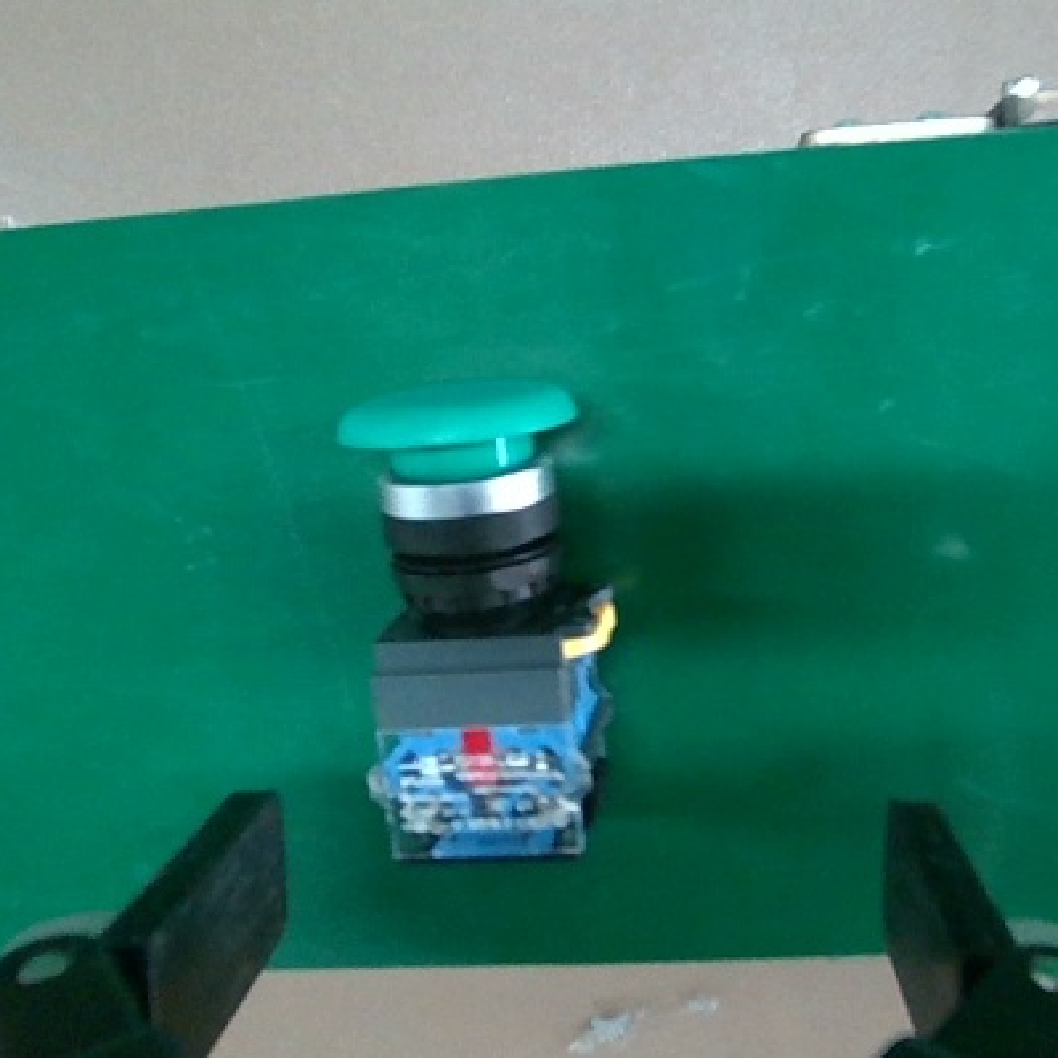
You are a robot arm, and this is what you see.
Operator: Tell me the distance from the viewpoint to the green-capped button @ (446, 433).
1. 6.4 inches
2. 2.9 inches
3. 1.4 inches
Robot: 1
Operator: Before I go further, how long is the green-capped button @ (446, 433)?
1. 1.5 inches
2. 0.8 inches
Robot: 1
